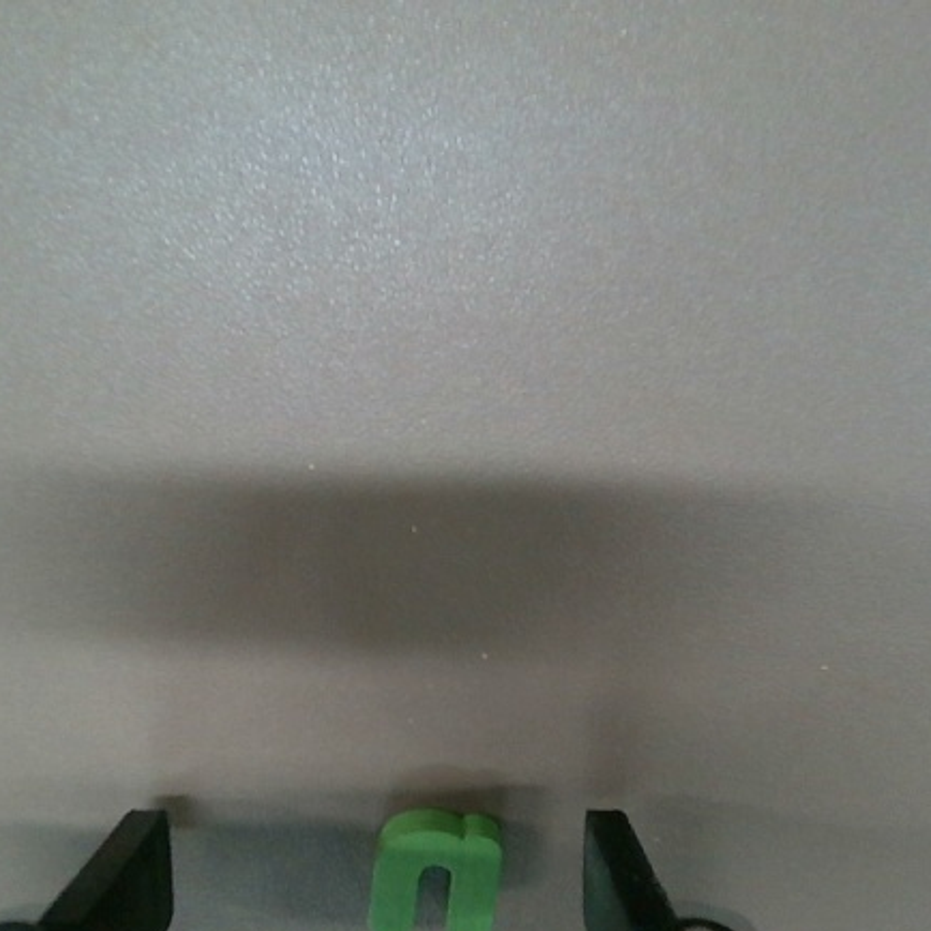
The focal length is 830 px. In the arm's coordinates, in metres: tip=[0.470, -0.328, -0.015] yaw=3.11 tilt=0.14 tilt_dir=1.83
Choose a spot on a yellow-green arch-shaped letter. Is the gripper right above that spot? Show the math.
Yellow-green arch-shaped letter: pixel (425, 837)
Going straight down, the gripper lands at: (377, 838)
Offset right in the picture ~ 0.009 m
Offset up in the picture ~ 0.008 m
Picture right, in the arm's axes = (cos(yaw), sin(yaw)) = (cos(3.11), sin(3.11)) = (-1.000, 0.032)
Picture up, in the arm's axes = (-sin(yaw), cos(yaw)) = (-0.032, -1.000)
Move = offset right * picture right + offset up * picture up = 0.009 * (-1.000, 0.032) + 0.008 * (-0.032, -1.000) = (-0.009, -0.008) m
New position = tip + move = (0.470, -0.328) + (-0.009, -0.008) = (0.461, -0.336) m
Distance to move = sqrt((-0.009)**2 + (-0.008)**2) = 0.012 m
Lined up (within 0.02 m)? 0.012 < 0.02, so yes
